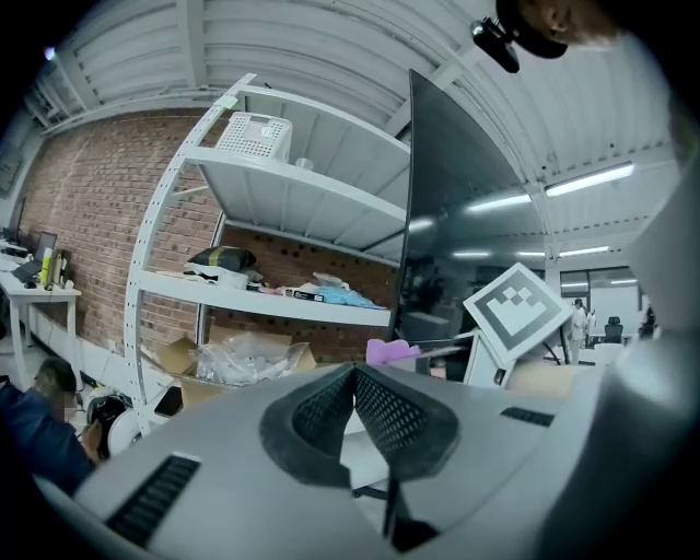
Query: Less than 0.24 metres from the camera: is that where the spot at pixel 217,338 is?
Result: nope
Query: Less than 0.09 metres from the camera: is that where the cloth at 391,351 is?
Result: nope
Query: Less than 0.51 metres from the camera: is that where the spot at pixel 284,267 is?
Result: nope
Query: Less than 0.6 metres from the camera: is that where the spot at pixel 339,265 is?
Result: nope
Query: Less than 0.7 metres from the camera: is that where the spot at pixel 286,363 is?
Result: yep
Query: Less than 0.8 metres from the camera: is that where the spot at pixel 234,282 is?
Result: yep
